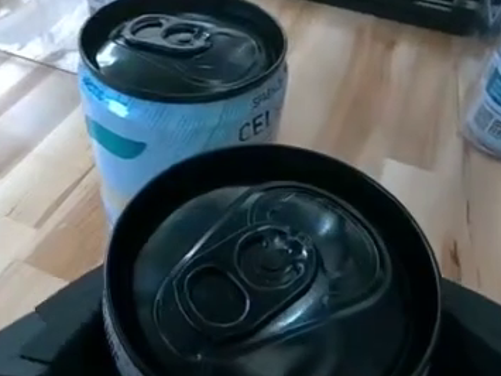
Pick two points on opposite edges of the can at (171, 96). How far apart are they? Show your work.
True size ≈ 5.3 cm
Opposite edges: (84, 116), (287, 72)
Size in the image = √((287 − 84)² + (116 − 72)²) = 208 px
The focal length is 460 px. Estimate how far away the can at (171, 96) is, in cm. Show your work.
Distance from the camera = focal length × true size / size in the image = 460 × 5.3 / 208 = 11.7 cm
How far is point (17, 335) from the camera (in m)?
0.07
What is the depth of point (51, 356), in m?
0.06
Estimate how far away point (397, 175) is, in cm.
30.7
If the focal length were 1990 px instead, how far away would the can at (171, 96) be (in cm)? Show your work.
Distance from the camera = focal length × true size / size in the image = 1990 × 5.3 / 208 = 50.7 cm
